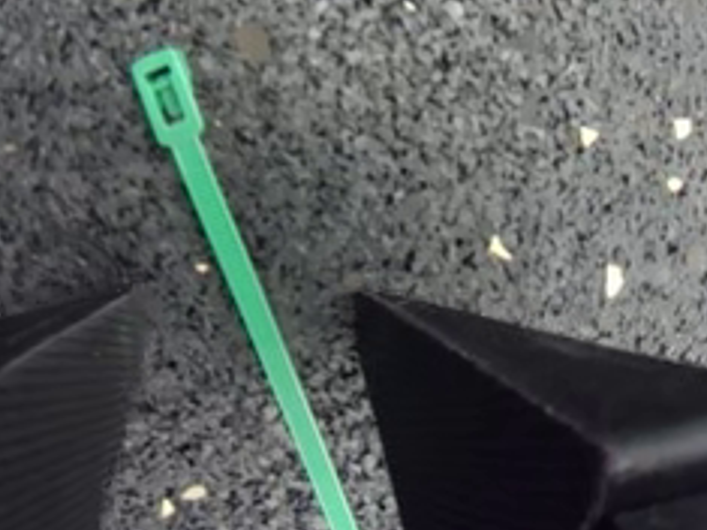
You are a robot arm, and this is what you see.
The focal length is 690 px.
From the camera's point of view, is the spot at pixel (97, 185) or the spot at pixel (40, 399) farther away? the spot at pixel (97, 185)
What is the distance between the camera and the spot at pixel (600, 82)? 4.7 inches
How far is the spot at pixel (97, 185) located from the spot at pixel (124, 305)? 0.8 inches
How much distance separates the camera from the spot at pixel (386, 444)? 4.8 inches
